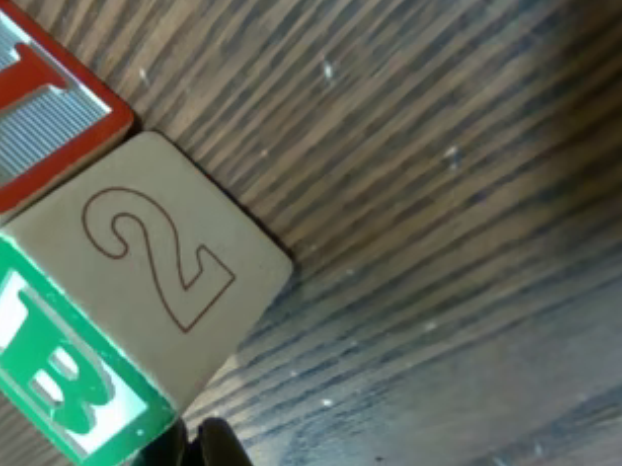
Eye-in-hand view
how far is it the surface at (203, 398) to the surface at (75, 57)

The estimated distance from the surface at (75, 57) to the surface at (203, 398) is 6.7 cm.

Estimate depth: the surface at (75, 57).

From the lens, the surface at (75, 57) is about 9.2 cm away.

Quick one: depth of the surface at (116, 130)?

Along the camera's viewing axis, the surface at (116, 130) is 8.9 cm out.

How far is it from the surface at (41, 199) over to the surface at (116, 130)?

In the real scene, the surface at (41, 199) and the surface at (116, 130) are separated by 1.6 cm, point to point.

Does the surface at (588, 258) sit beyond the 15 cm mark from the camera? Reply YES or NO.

NO.

